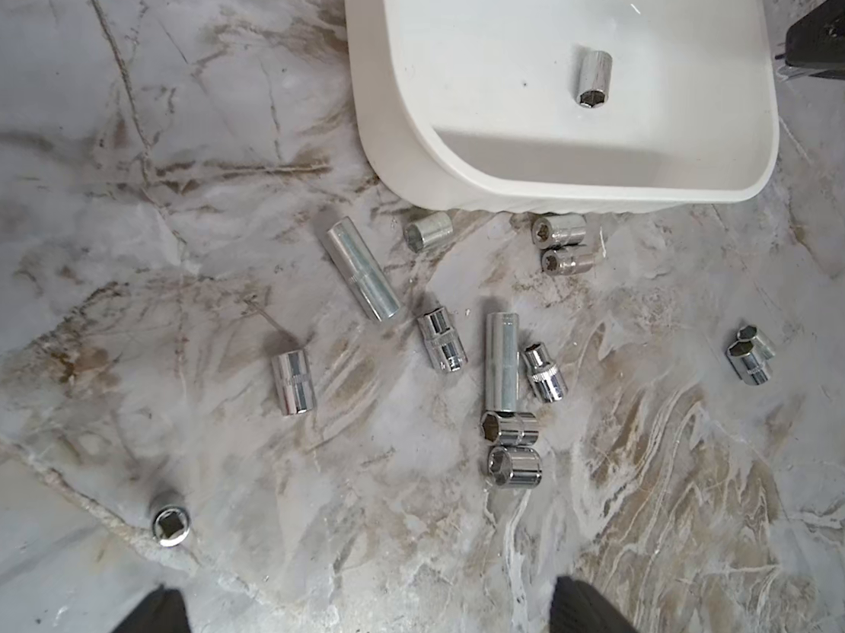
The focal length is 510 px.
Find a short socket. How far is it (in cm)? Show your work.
Position in the image: (438, 332)
Opposite edges: (431, 311), (453, 371)
Size in pixels = sqrt((453 - 431)^2 + (371 - 311)^2) = 64 px
Physical size: about 2.9 cm
Depth = focal length * physical size / size in pixels = 510 * 2.9 / 64 = 23.1 cm
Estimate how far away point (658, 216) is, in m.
0.335
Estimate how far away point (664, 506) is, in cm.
31.5
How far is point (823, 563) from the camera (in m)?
0.376
